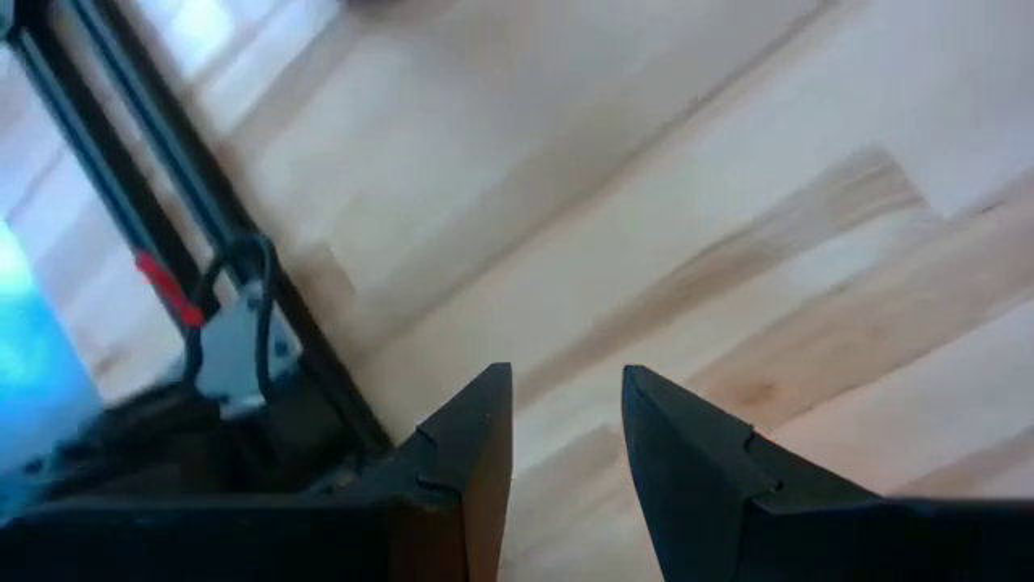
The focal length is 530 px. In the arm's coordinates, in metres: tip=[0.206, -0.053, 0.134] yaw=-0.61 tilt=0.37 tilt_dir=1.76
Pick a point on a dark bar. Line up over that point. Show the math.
Dark bar: pixel (109, 167)
Spot straight below the gripper: (627, 307)
Gap right in the picture ≈ -0.322 m
Gap up in the picture ≈ 0.081 m
Picture right, in the arm's axes = (cos(yaw), sin(yaw)) = (cos(-0.61), sin(-0.61)) = (0.820, -0.573)
Picture up, in the arm's axes = (-sin(yaw), cos(yaw)) = (0.573, 0.820)
Move = gap right × picture right + gap up × picture up = -0.322 × (0.820, -0.573) + 0.081 × (0.573, 0.820) = (-0.218, 0.251) m
Goal = tip + move = (0.206, -0.053) + (-0.218, 0.251) = (-0.012, 0.198) m
Distance to move = √((-0.218)² + 0.251²) = 0.332 m
Lined up already (within 0.02 m)? 0.332 ≥ 0.02, so no
